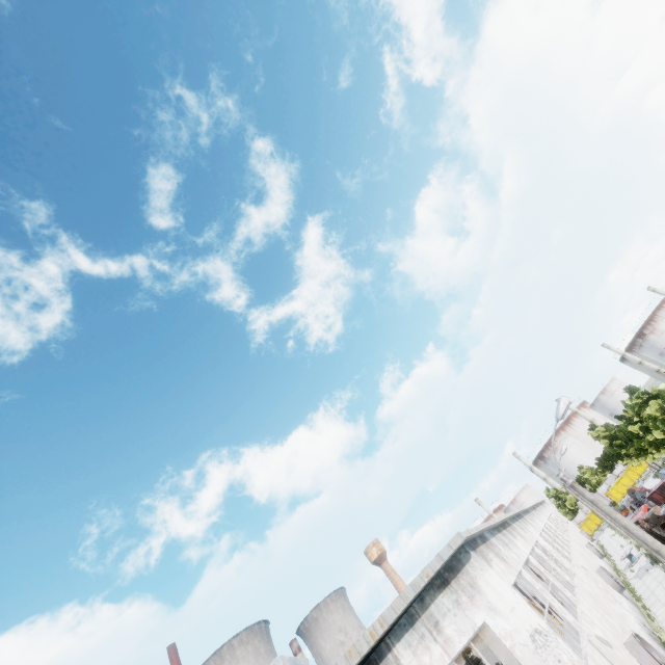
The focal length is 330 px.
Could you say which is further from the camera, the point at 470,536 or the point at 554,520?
the point at 554,520

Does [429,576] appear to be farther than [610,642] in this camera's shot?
No

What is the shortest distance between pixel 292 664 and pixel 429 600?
8357 mm

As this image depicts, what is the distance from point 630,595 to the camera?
100ft

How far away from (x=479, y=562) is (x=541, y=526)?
2642 cm

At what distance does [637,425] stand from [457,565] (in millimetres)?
48783

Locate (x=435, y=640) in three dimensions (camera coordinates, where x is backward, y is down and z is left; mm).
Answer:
(-12062, 11177, -3751)

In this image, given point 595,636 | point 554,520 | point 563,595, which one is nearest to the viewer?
point 595,636

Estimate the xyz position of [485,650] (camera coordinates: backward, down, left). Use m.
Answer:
(-25.98, 24.89, -11.98)

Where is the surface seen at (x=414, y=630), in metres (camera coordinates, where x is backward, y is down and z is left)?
(-12.52, 11.21, -3.07)

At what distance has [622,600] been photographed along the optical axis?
2595cm

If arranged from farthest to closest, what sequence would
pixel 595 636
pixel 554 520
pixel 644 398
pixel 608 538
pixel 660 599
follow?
1. pixel 608 538
2. pixel 554 520
3. pixel 644 398
4. pixel 660 599
5. pixel 595 636

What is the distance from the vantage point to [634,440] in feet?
155

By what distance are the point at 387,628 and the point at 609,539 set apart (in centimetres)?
6622

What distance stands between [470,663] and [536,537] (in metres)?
19.8

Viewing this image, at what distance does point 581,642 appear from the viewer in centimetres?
1249

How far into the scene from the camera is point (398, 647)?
12.6 metres

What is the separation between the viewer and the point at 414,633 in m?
12.5

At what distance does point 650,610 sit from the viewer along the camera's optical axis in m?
25.6

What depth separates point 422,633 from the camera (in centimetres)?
1235

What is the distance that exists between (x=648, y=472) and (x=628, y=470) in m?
5.99

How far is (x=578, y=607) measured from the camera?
642 inches
